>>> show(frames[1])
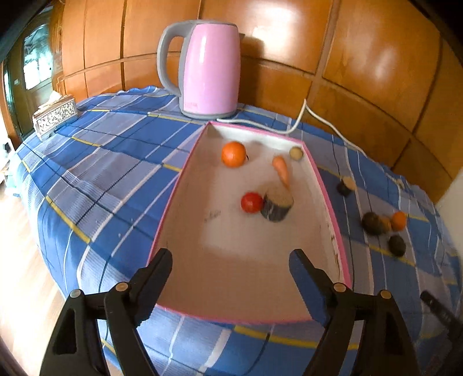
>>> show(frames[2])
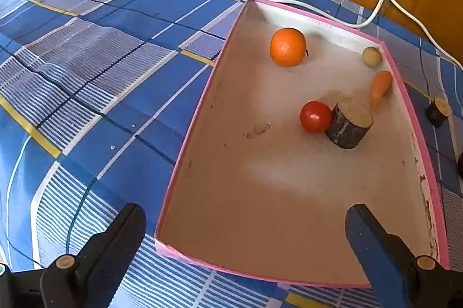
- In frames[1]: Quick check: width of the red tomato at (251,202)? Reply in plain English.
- The estimated width of the red tomato at (251,202) is 25 millimetres.
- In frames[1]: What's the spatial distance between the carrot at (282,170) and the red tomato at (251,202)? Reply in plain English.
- The real-world distance between the carrot at (282,170) and the red tomato at (251,202) is approximately 100 millimetres.
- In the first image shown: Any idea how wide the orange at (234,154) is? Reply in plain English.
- The true width of the orange at (234,154) is 36 millimetres.
